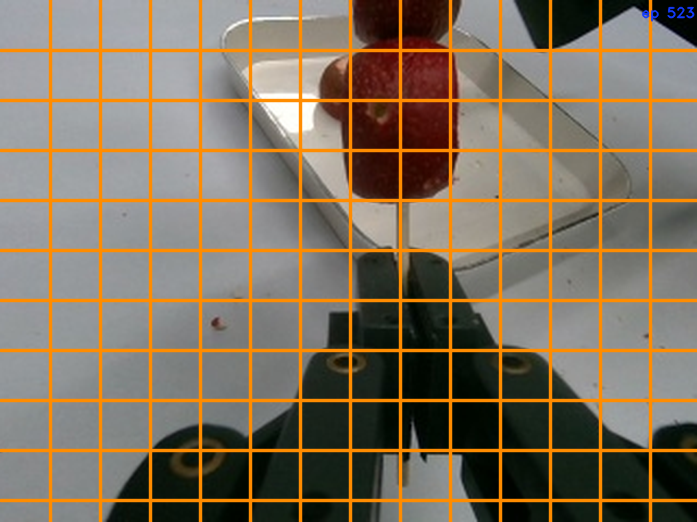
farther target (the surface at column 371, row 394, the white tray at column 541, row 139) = The white tray at column 541, row 139.
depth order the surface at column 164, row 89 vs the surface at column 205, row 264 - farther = The surface at column 164, row 89.
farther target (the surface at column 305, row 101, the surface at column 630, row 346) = The surface at column 305, row 101.
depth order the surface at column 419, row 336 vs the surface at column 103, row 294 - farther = The surface at column 103, row 294.
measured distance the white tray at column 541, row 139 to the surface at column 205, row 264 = 182 millimetres.
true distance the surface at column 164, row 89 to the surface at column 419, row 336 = 161 millimetres.
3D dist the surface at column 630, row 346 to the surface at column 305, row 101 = 161 millimetres.
